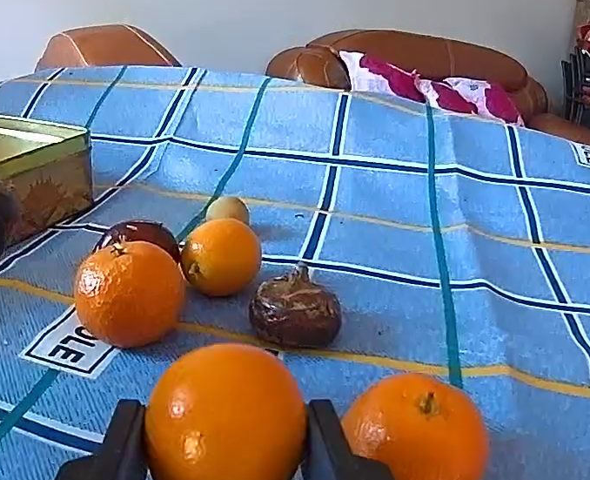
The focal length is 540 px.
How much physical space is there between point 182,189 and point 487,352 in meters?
0.250

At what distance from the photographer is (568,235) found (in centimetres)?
35.7

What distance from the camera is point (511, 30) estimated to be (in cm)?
353.3

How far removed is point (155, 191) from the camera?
0.382 metres

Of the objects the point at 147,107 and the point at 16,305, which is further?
the point at 147,107

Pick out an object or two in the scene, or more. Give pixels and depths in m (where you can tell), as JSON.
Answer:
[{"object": "orange", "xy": [224, 436], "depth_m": 0.095}, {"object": "small tan fruit", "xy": [230, 210]}, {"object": "tray", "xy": [6, 131], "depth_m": 0.378}]

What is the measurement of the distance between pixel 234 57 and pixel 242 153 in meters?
2.476

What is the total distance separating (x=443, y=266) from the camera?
0.309 m

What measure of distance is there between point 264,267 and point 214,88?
263 millimetres

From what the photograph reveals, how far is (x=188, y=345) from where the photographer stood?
216mm

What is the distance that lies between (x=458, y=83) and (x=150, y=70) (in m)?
2.688

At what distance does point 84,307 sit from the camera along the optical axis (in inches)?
7.85

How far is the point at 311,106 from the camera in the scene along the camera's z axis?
0.461m

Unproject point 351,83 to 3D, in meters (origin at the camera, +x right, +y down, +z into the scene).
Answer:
(0.289, -0.770, 2.555)

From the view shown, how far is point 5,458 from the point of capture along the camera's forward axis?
0.145 metres

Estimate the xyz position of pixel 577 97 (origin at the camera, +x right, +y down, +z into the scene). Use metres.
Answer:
(2.155, -1.089, 3.540)

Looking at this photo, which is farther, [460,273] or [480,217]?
[480,217]

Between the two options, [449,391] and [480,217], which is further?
[480,217]
